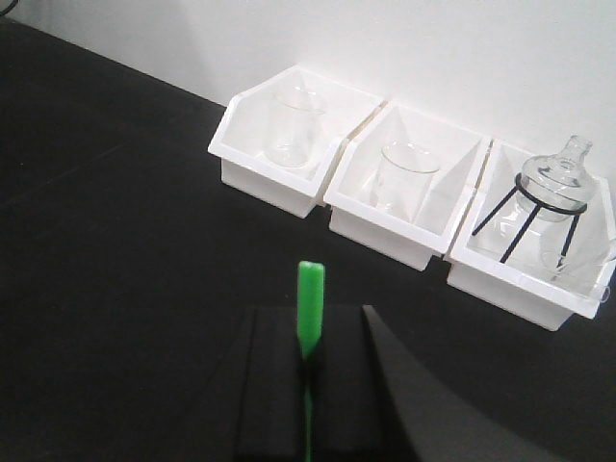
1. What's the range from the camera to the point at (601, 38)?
It's roughly 56.9 cm from the lens.
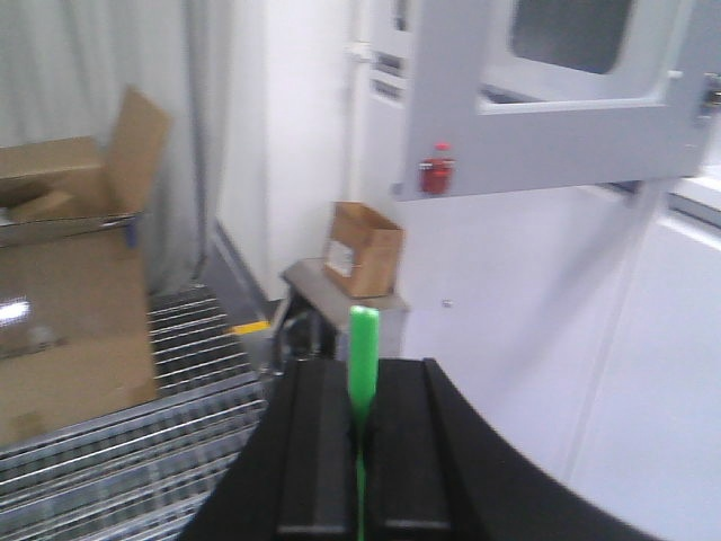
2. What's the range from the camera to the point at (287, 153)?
It's roughly 171.7 cm from the lens.
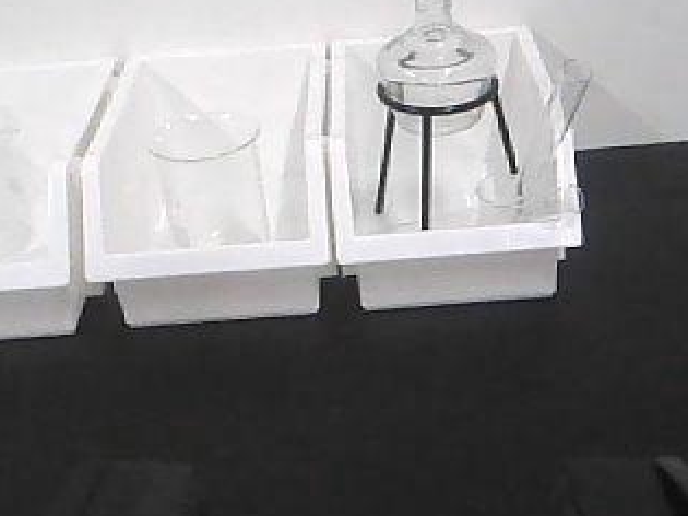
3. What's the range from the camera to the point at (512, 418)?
It's roughly 60.7 cm from the lens.
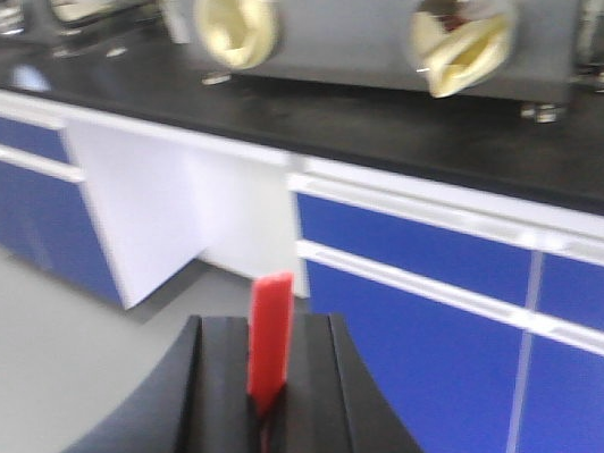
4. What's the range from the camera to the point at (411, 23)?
It's roughly 81.3 cm from the lens.
